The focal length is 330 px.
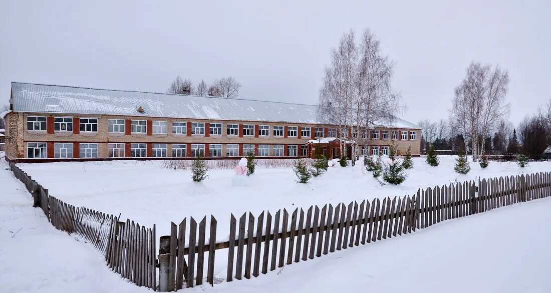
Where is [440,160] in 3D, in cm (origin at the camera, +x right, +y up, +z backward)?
(1801, -148, -3584)

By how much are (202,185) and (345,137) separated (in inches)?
625

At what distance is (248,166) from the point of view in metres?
19.8

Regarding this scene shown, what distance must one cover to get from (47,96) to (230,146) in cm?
2010

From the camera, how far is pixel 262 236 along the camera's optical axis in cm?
536

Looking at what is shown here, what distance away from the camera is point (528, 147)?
40656 mm

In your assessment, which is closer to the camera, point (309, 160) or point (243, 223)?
point (243, 223)

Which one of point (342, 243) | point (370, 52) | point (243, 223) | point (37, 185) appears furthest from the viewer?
point (370, 52)

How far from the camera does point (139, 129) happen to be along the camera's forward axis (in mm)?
36156

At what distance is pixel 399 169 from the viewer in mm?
14680

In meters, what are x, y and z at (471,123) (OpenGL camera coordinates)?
(19.62, 2.26, -32.88)

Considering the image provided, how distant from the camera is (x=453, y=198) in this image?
9117 mm

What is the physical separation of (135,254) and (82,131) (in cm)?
3371

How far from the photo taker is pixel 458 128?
35.9 meters

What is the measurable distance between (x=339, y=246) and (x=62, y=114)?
115 ft

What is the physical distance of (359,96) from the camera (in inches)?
1072

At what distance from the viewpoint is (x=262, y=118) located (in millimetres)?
42531

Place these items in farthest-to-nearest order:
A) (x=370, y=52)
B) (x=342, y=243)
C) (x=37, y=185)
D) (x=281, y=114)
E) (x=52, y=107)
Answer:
(x=281, y=114) → (x=52, y=107) → (x=370, y=52) → (x=37, y=185) → (x=342, y=243)

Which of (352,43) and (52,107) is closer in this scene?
(352,43)

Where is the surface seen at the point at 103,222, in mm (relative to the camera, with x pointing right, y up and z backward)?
(-3503, -1544, -6707)

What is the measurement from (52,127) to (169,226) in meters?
29.6

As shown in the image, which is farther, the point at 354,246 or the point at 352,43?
the point at 352,43

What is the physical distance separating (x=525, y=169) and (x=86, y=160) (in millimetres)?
38359
